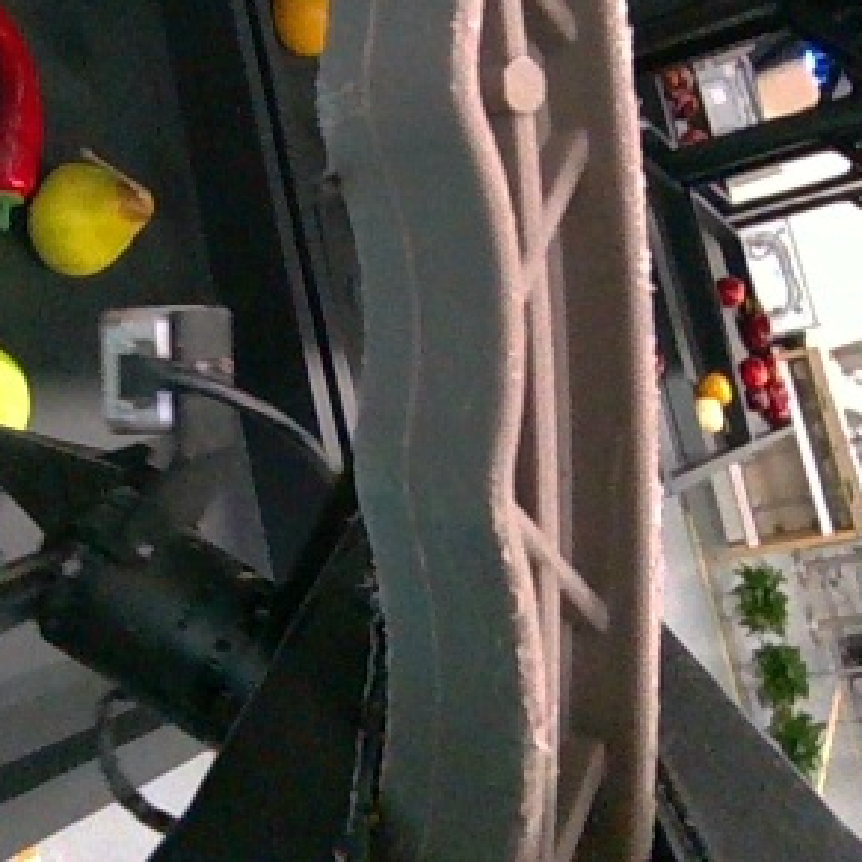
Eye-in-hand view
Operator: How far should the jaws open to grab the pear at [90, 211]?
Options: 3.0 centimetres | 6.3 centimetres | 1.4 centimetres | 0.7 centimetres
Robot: 6.3 centimetres
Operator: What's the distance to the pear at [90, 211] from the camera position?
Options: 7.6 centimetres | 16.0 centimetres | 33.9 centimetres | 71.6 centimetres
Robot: 71.6 centimetres
